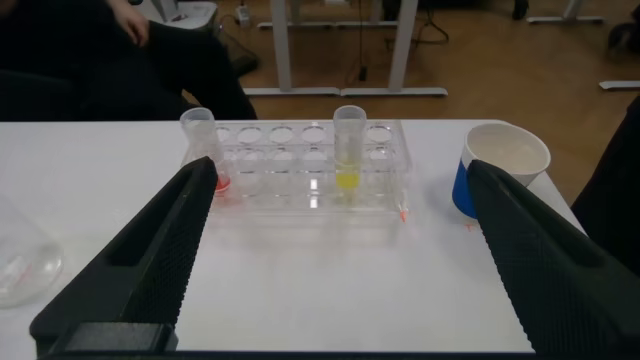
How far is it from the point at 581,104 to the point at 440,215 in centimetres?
188.1

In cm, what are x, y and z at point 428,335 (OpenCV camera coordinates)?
(9.8, 13.4, 28.5)

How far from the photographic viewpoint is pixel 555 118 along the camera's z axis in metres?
1.624

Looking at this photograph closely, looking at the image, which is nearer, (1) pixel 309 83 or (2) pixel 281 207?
(2) pixel 281 207

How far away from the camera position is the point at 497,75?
75.09 inches

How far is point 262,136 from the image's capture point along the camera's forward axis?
367 mm

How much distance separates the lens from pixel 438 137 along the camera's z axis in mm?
458

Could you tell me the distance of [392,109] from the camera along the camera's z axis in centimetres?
170.0

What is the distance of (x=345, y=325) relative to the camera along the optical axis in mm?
292

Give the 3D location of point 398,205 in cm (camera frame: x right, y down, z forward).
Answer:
(9.4, 2.6, 37.6)

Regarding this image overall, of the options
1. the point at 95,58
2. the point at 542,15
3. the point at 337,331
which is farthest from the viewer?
the point at 542,15

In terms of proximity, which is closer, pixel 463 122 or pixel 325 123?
pixel 325 123

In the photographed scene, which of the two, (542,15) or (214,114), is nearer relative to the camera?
(214,114)

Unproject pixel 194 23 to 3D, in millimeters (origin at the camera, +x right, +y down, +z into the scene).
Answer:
(-704, -915, 1845)

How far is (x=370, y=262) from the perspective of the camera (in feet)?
1.092

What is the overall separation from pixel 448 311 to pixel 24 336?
1.266 ft

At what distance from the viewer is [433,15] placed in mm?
2518

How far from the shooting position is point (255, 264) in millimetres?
335

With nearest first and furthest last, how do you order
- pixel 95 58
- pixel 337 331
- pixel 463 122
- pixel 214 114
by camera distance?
pixel 337 331, pixel 463 122, pixel 95 58, pixel 214 114

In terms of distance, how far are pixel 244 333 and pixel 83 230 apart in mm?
231

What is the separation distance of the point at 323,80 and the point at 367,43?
1.837 ft

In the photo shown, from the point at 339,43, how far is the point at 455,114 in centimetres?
100.9

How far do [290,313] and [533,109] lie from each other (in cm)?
186.8
